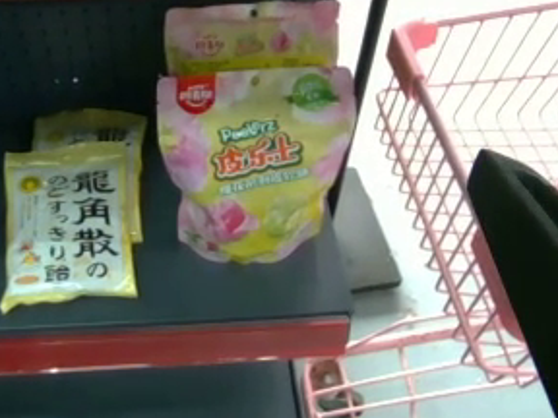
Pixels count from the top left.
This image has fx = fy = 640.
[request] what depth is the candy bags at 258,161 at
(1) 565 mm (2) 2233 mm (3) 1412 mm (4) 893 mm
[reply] 1
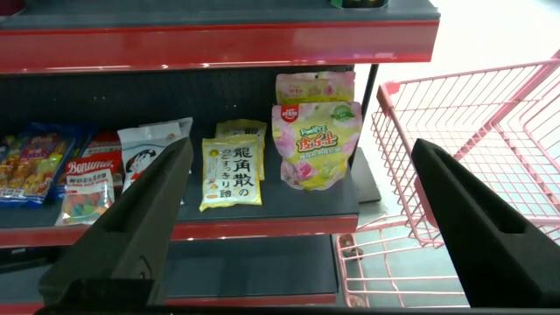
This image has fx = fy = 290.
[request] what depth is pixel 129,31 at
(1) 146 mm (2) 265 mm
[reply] 2
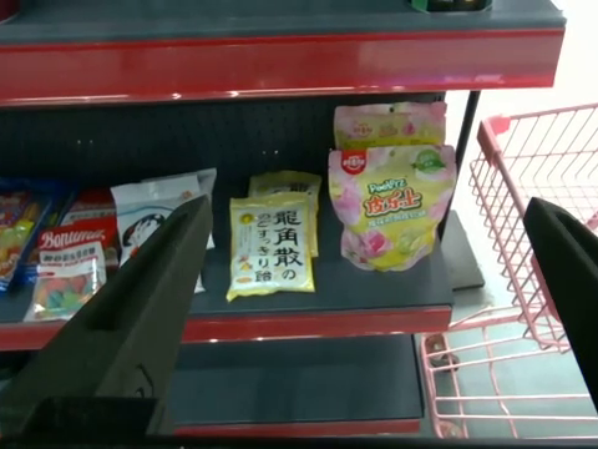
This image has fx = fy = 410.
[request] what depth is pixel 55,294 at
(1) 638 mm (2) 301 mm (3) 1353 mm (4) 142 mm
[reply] 1
